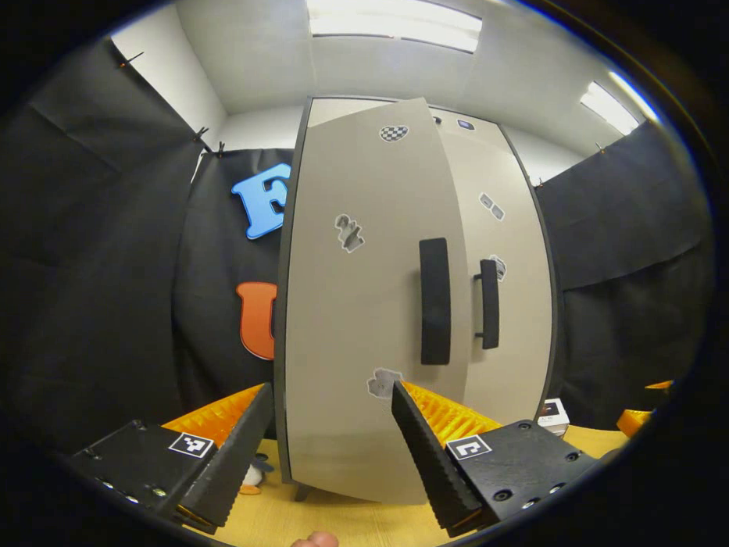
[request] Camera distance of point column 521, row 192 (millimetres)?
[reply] 415 mm.
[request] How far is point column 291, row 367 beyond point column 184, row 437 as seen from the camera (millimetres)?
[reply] 257 mm.
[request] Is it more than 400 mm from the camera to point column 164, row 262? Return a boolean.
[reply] True
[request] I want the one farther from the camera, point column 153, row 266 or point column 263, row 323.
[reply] Point column 263, row 323.
